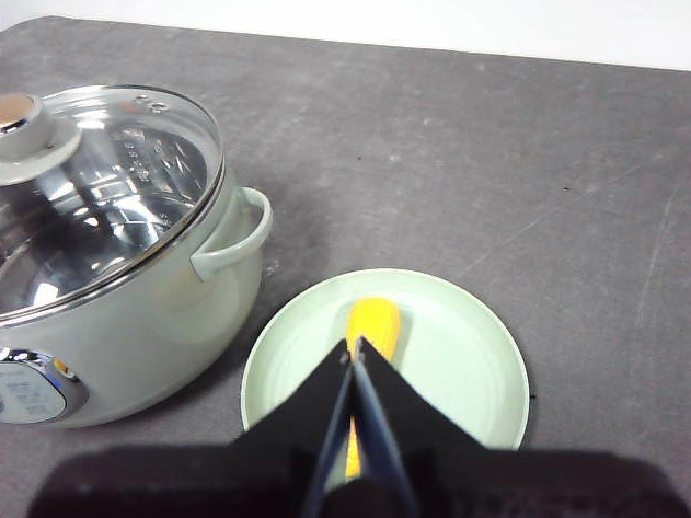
- the point at 136,22 range from camera: 93.3 centimeters
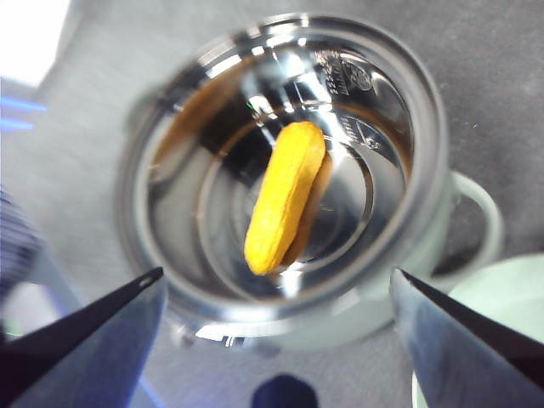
- the point at 140,16 range from camera: 59.5 centimeters
